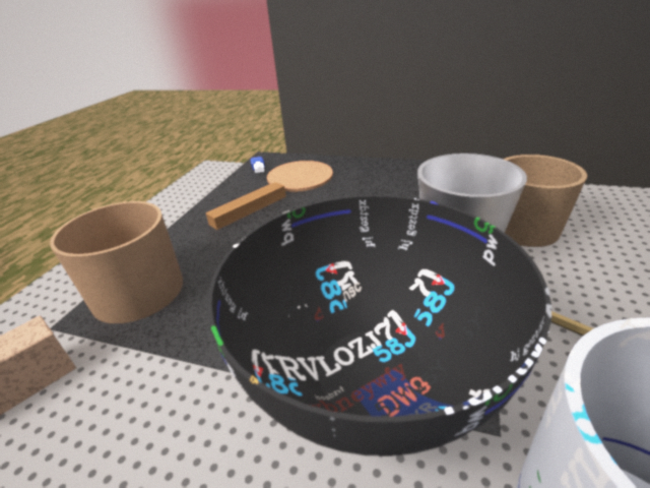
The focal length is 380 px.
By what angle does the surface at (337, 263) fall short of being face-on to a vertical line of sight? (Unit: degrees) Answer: 59°
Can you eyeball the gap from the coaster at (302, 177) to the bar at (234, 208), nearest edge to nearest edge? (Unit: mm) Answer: 7 mm
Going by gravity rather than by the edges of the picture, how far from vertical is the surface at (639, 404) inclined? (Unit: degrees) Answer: 1°
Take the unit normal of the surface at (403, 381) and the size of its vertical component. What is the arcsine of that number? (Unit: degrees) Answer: 90°
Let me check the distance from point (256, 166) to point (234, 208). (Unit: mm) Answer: 127 mm
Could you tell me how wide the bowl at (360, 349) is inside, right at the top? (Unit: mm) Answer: 160 mm
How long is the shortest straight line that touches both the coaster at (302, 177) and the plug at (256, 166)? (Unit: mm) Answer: 10 mm
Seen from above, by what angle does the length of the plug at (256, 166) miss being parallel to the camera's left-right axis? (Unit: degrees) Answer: 75°
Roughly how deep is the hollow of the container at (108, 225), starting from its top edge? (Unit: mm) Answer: 60 mm
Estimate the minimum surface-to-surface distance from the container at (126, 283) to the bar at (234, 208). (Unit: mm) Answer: 66 mm
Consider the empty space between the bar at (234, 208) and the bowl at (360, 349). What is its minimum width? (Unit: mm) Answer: 161 mm
